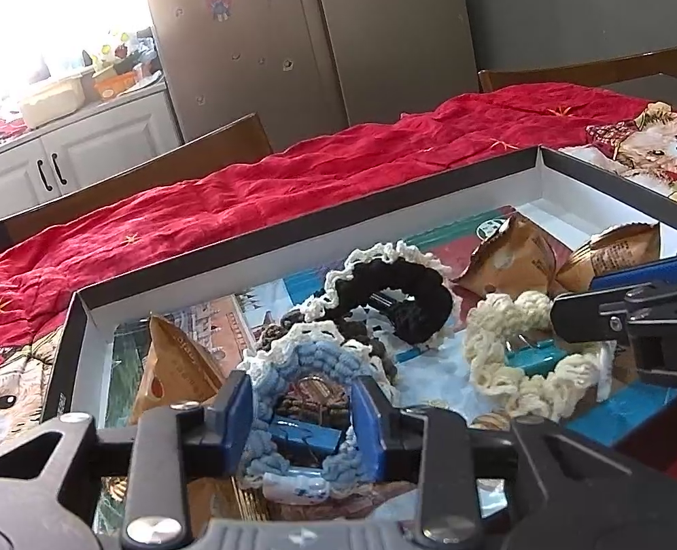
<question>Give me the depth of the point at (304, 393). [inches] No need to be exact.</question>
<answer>Roughly 7 in from the viewpoint.</answer>
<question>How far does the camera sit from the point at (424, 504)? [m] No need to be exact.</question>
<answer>That's 0.07 m.</answer>
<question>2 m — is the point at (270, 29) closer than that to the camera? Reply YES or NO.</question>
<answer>YES</answer>
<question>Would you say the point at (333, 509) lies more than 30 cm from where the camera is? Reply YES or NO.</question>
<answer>NO</answer>
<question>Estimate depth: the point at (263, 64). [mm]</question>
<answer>It's about 1236 mm away.</answer>
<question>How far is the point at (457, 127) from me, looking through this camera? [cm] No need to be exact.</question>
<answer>Its depth is about 51 cm.</answer>
